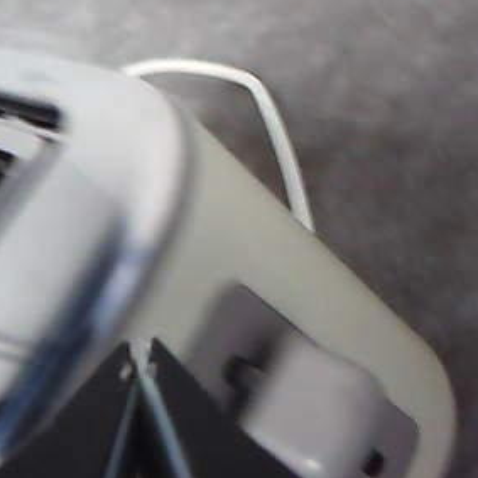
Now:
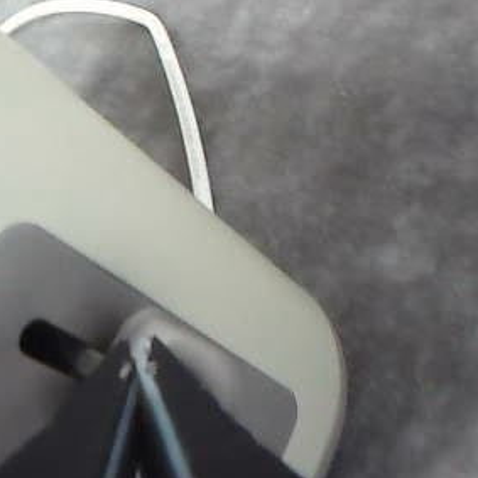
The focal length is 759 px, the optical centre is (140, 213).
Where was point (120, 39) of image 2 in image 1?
[223, 97]
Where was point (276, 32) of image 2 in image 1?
[374, 98]
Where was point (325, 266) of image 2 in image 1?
[429, 311]
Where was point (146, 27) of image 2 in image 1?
[247, 88]
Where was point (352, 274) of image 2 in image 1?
[455, 319]
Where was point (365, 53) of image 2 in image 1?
[462, 120]
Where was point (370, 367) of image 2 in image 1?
[475, 403]
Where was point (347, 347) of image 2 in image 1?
[452, 384]
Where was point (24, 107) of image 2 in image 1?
[229, 186]
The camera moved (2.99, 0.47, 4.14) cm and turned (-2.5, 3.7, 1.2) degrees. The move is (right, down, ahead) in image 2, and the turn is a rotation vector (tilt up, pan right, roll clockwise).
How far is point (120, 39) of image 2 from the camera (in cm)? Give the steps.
Same point in image 1: (223, 97)
Lens distortion: small
With the camera's turn undone = (223, 97) rotated by (2.5, -3.7, -1.2) degrees = (171, 62)
Shift in x = 171 − 120 = 51 px
Pixels from centre = 171 − 140 = 31 px
Depth = (focal length × move right − pixels from centre × move ahead) / shift = (759 × 2.99 − 31 × 4.14) / 51 = (2269.41 − 128.34) / 51 = 2141.07 / 51 = 42.0 cm
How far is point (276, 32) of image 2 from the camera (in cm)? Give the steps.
Same point in image 1: (374, 98)
Lens distortion: small
With the camera's turn undone = (374, 98) rotated by (2.5, -3.7, -1.2) degrees = (320, 62)
Shift in x = 320 − 276 = 44 px
Pixels from centre = 320 − 140 = 180 px
Depth = (focal length × move right − pixels from centre × move ahead) / shift = (759 × 2.99 − 180 × 4.14) / 44 = (2269.41 − 745.2) / 44 = 1524.21 / 44 = 34.6 cm
